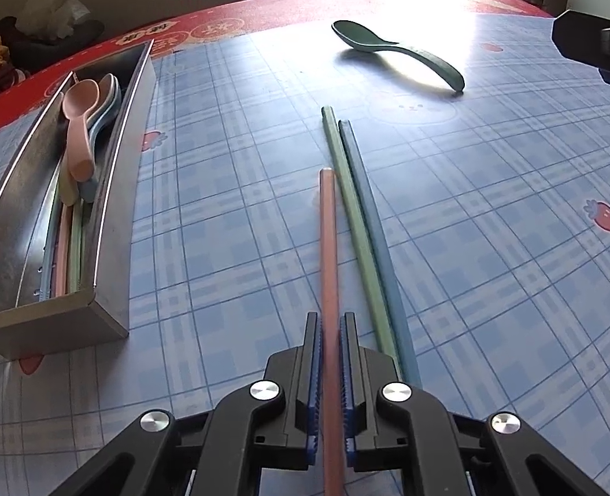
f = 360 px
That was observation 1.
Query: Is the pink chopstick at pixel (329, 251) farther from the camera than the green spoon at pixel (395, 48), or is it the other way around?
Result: The green spoon.
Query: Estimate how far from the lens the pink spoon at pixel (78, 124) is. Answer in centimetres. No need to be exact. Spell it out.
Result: Twenty centimetres.
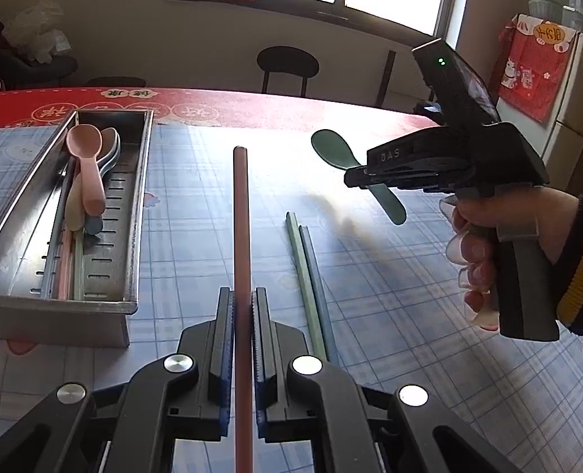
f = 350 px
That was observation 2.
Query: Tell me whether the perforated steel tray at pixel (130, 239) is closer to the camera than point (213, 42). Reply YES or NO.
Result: YES.
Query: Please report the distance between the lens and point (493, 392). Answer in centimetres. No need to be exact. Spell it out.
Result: Nineteen centimetres.
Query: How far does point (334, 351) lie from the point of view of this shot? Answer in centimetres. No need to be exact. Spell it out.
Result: Nineteen centimetres.
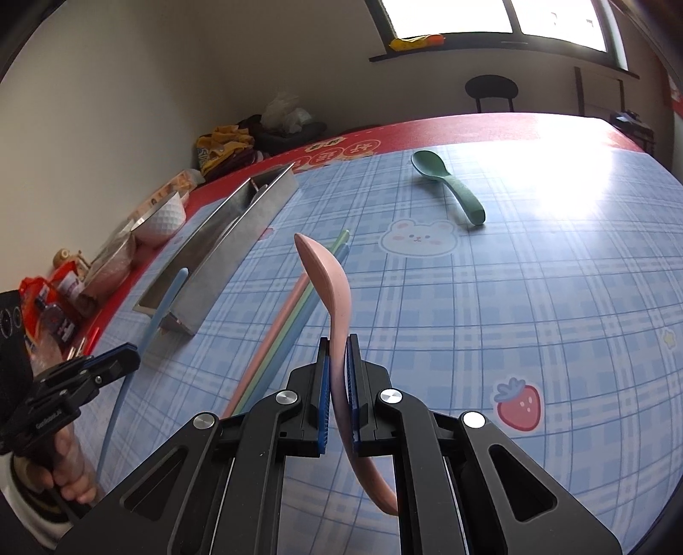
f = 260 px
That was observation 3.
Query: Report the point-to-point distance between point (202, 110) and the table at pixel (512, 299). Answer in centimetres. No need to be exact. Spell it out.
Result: One hundred thirty-nine centimetres.
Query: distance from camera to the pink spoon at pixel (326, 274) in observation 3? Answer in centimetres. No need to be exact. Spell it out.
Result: Twelve centimetres.
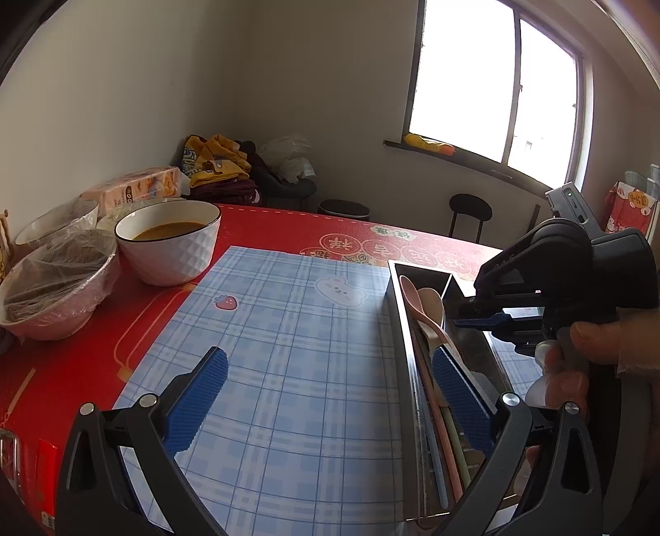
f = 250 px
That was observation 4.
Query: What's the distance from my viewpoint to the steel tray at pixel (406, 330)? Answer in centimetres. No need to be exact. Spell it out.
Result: Twenty centimetres.
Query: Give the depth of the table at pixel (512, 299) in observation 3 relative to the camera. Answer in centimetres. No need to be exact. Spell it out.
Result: Fourteen centimetres.
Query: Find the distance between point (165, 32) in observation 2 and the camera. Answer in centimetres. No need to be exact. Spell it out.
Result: One hundred five centimetres.
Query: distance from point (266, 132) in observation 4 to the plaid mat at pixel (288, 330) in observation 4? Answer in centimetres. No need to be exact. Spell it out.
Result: One hundred fourteen centimetres.
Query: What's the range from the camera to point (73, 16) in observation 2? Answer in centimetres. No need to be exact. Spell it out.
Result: Eighty-seven centimetres.
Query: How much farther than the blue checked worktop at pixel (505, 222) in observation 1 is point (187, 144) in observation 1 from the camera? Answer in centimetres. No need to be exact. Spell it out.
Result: Six centimetres.
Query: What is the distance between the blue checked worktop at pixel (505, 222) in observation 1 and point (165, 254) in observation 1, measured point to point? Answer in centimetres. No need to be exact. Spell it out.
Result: Seventeen centimetres.
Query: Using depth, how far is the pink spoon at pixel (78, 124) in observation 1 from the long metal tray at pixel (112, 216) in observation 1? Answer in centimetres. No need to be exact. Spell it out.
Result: Eleven centimetres.
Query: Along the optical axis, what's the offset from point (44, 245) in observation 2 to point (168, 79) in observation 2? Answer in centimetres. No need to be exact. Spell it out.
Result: Ninety-six centimetres.
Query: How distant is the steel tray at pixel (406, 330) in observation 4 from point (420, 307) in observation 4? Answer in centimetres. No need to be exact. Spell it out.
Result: Seven centimetres.
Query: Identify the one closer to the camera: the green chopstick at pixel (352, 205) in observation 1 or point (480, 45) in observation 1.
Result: The green chopstick at pixel (352, 205) in observation 1.
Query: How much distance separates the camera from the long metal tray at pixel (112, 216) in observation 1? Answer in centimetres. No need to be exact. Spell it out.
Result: Fifteen centimetres.
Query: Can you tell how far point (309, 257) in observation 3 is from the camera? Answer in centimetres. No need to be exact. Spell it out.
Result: Thirteen centimetres.
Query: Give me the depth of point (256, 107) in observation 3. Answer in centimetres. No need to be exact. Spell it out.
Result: One hundred fourteen centimetres.
